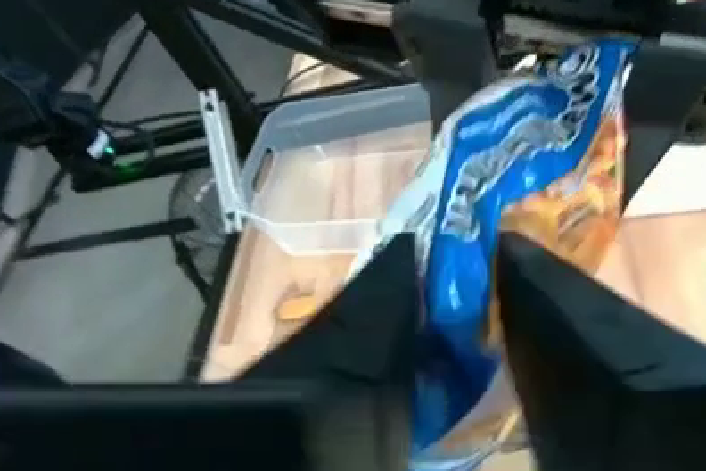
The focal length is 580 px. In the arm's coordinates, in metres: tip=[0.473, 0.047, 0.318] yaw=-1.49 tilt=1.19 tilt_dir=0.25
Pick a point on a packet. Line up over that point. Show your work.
Packet: pixel (519, 172)
Spot straight below the gripper: (468, 264)
Error right in the image: about 0.012 m
Error up in the image: about 0.016 m
Image right, in the arm's axes = (cos(yaw), sin(yaw)) = (cos(-1.49), sin(-1.49)) = (0.081, -0.997)
Image up, in the arm's axes = (-sin(yaw), cos(yaw)) = (0.997, 0.081)
Move = error right * image right + error up * image up = 0.012 * (0.081, -0.997) + 0.016 * (0.997, 0.081) = (0.017, -0.011) m
New position = tip + move = (0.473, 0.047) + (0.017, -0.011) = (0.490, 0.036) m
Length of the move = sqrt(0.017^2 + (-0.011)^2) = 0.02025 m
Lined up to begin with (within 0.02 m)? 0.02025 >= 0.02, so no
